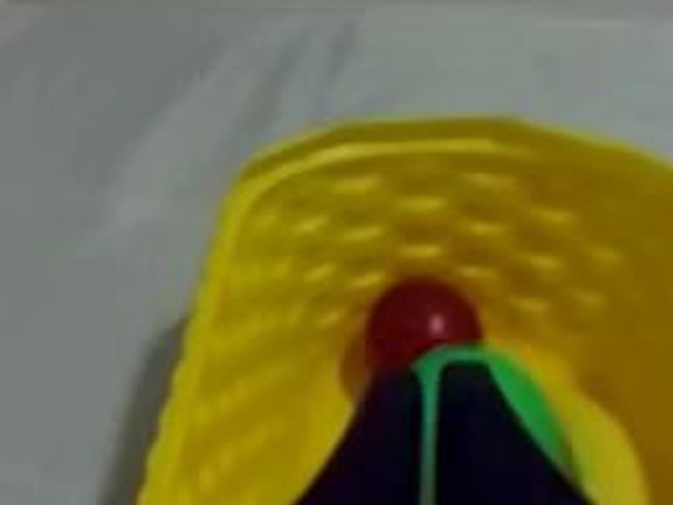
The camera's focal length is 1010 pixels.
[request] In the photo, is the small red fruit at pixel (418, 314) right or left of the yellow basket at pixel (273, 275)?
a: left
b: right
[reply] b: right
[request] Does the small red fruit at pixel (418, 314) have a width above 2 centimeters?
a: Yes
b: No
[reply] a: Yes
